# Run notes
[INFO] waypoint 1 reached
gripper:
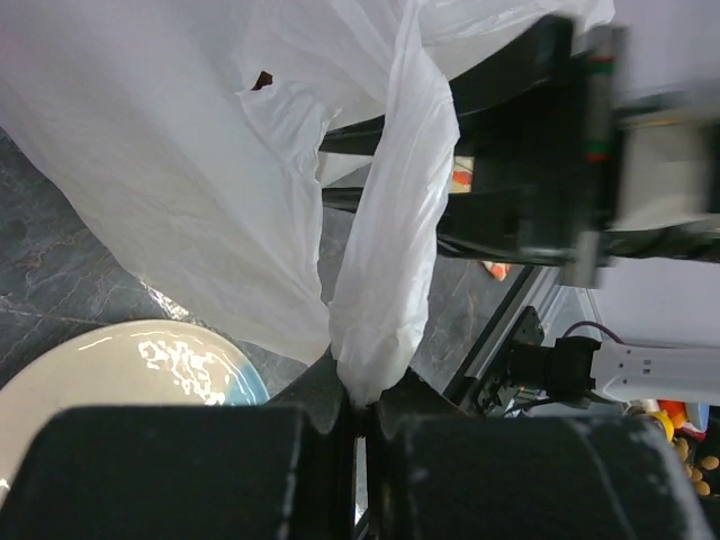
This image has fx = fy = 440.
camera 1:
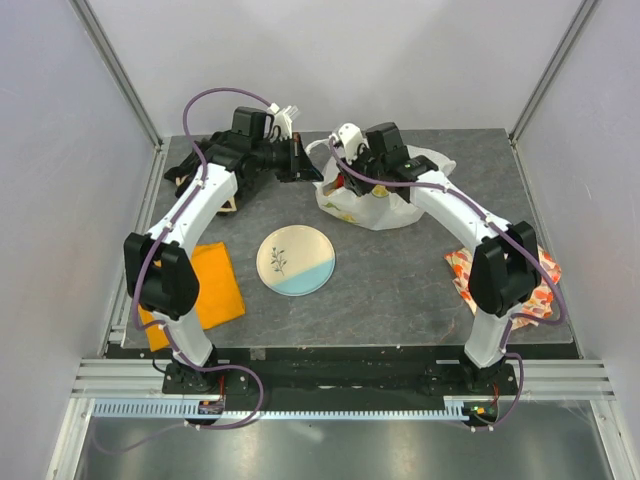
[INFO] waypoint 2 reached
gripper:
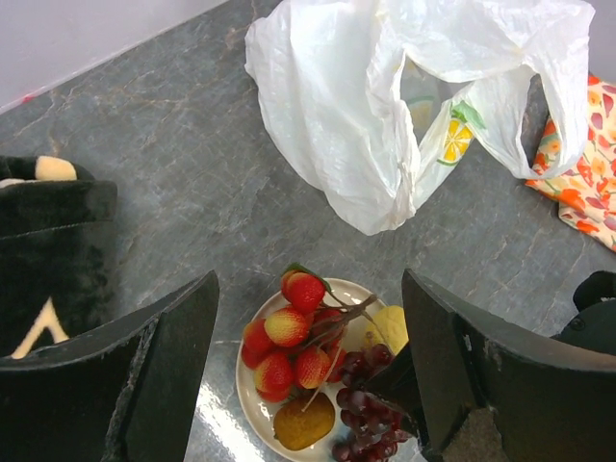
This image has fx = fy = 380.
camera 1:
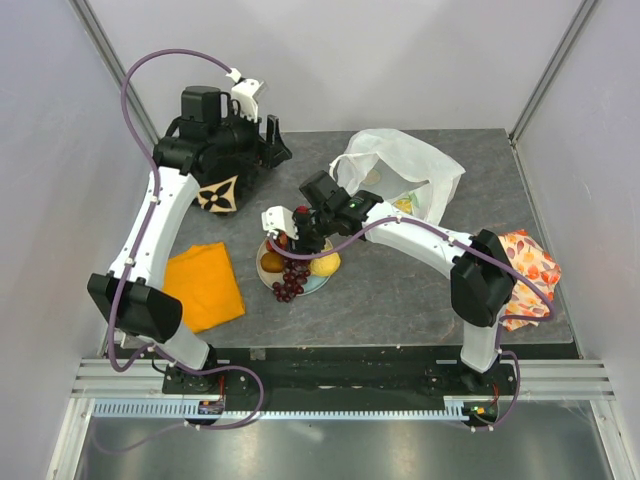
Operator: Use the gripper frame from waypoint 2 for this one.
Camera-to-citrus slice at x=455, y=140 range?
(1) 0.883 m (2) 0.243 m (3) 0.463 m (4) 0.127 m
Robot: 3
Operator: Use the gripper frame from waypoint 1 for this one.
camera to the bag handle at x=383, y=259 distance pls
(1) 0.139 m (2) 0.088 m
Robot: 2
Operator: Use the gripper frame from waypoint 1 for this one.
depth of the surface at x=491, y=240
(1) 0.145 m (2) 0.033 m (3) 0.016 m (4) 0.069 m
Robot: 1
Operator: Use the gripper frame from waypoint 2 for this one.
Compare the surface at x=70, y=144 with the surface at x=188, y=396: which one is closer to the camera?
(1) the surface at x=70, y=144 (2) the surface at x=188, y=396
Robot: 2
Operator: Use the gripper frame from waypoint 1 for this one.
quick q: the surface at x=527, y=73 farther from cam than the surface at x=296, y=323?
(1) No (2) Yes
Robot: 1
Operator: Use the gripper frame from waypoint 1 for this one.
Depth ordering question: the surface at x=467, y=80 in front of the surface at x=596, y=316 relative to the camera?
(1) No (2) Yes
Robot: 2
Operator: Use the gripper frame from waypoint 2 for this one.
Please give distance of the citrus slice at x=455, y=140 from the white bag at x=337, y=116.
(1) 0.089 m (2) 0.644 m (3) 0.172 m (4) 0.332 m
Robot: 3
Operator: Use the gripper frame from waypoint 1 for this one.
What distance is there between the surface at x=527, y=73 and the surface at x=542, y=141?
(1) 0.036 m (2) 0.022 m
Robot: 2
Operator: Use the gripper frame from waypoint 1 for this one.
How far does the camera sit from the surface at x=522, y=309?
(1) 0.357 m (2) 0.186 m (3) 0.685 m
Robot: 3
